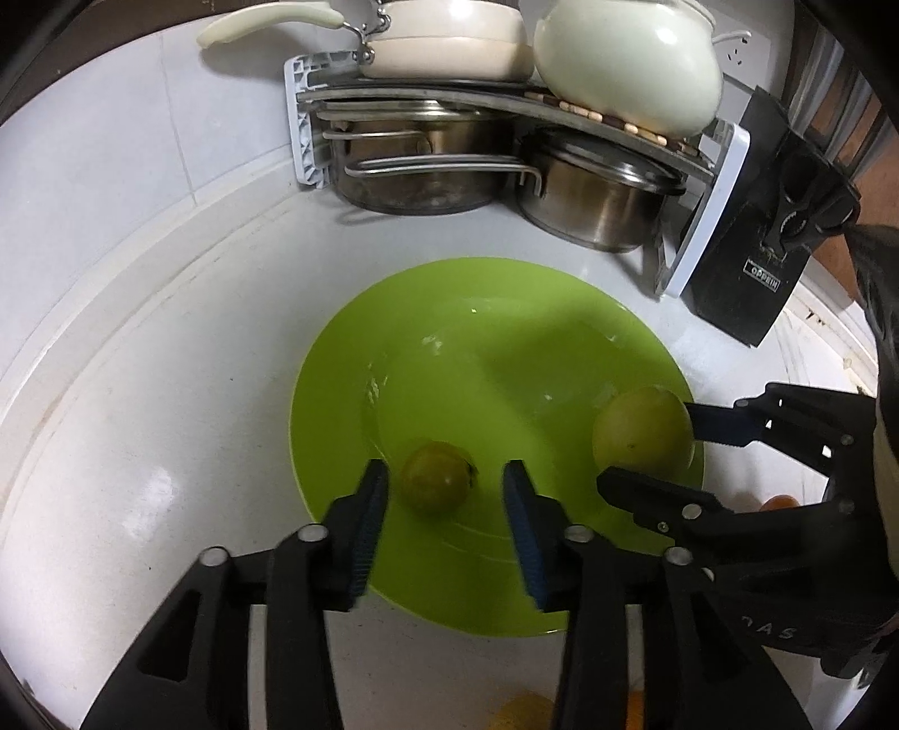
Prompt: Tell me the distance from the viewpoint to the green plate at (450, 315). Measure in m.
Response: 0.210 m

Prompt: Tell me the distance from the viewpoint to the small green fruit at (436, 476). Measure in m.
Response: 0.127 m

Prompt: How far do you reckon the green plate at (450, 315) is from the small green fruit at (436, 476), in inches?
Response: 4.4 in

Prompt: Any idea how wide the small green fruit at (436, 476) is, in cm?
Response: 2.9 cm

